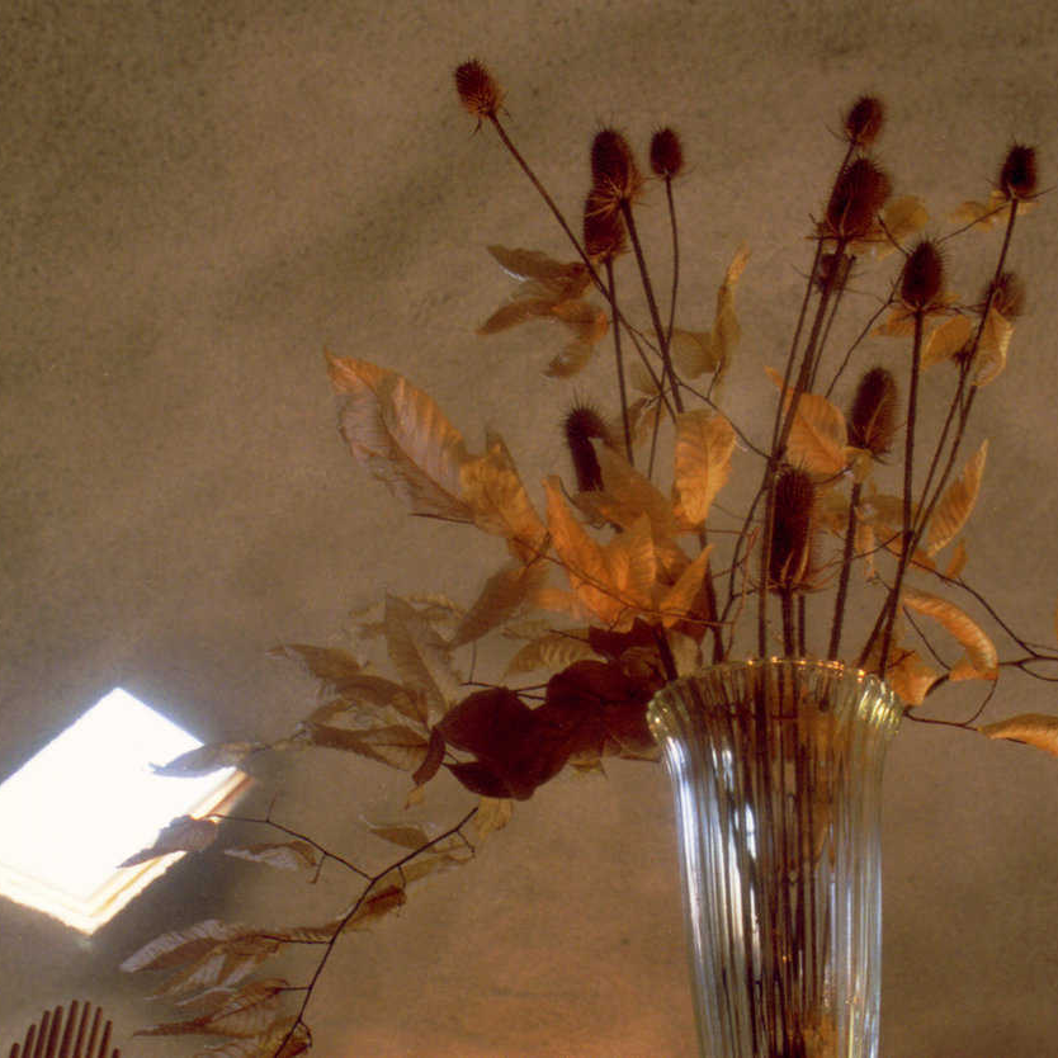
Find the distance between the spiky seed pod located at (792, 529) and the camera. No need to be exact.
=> Approx. 1179 mm
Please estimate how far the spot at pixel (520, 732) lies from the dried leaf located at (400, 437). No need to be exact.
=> Approx. 187 mm
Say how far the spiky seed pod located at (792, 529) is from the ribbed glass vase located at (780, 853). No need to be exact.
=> Approx. 183 mm
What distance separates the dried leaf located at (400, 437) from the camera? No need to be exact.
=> Approx. 1117 mm
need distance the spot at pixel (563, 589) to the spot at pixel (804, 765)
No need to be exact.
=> Approx. 171 mm
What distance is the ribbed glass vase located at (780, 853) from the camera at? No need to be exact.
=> Approx. 1140 mm
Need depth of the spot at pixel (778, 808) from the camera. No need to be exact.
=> Approx. 1147 mm
